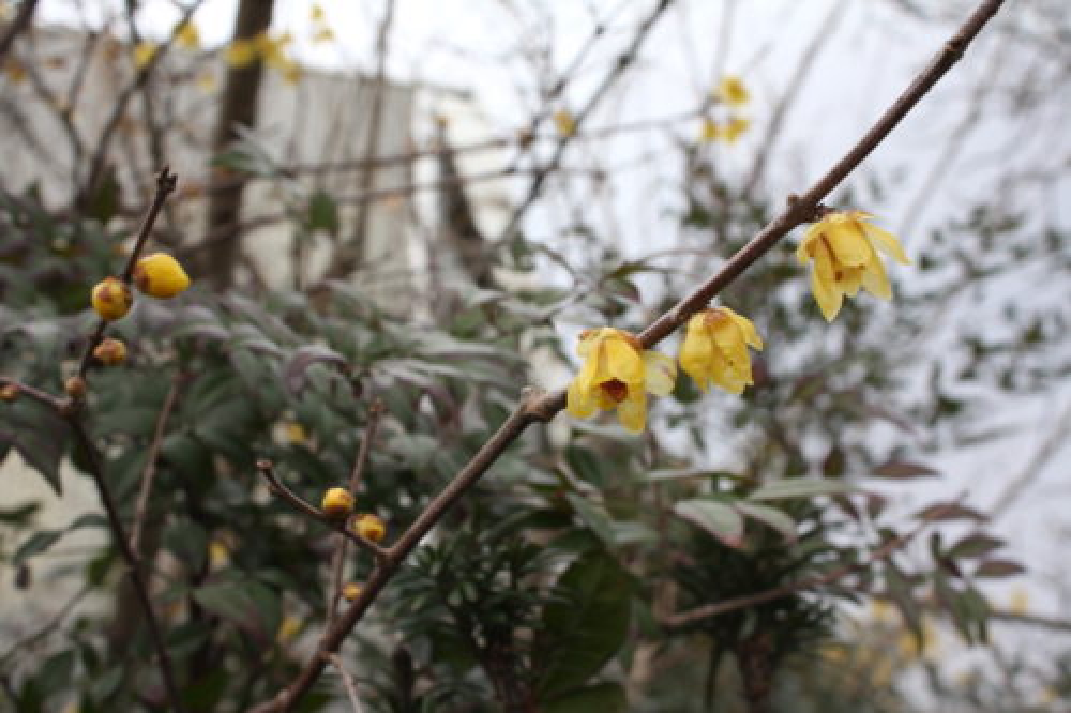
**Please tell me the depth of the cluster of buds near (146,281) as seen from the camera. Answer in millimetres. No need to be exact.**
306

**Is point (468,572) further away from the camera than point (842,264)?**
Yep

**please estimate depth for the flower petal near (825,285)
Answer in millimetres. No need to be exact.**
301

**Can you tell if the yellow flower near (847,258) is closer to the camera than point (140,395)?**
Yep

